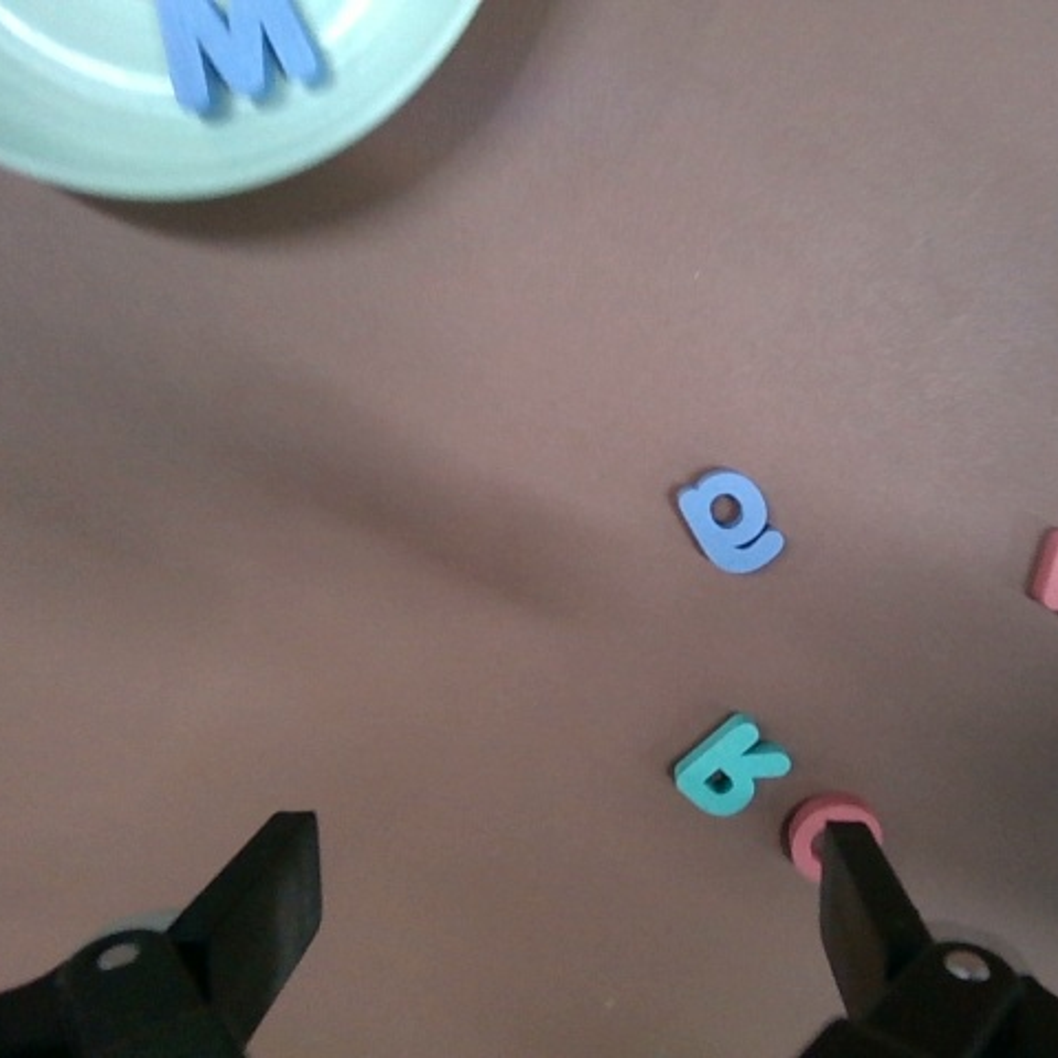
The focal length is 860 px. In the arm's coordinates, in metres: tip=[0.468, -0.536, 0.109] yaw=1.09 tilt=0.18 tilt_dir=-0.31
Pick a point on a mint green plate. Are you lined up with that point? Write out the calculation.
Mint green plate: pixel (49, 87)
Spot straight below the gripper: (582, 633)
Offset right in the picture ≈ -0.132 m
Offset up in the picture ≈ 0.162 m
Picture right, in the arm's axes = (cos(yaw), sin(yaw)) = (cos(1.09), sin(1.09)) = (0.462, 0.887)
Picture up, in the arm's axes = (-sin(yaw), cos(yaw)) = (-0.887, 0.462)
Move = offset right · picture right + offset up · picture up = -0.132 · (0.462, 0.887) + 0.162 · (-0.887, 0.462) = (-0.205, -0.042) m
New position = tip + move = (0.468, -0.536) + (-0.205, -0.042) = (0.263, -0.578) m
Distance to move = √((-0.205)² + (-0.042)²) = 0.209 m
Lined up (within 0.02 m)? 0.209 ≥ 0.02, so no
